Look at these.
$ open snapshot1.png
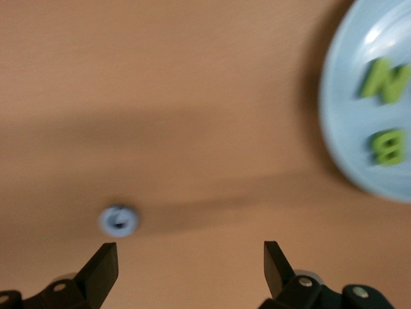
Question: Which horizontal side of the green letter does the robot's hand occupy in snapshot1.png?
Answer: left

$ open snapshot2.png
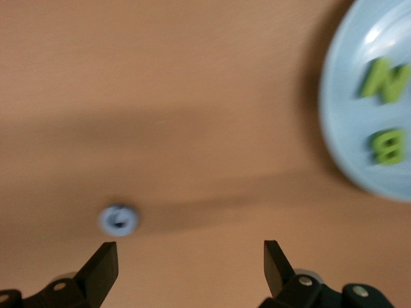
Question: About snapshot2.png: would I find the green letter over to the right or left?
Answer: right

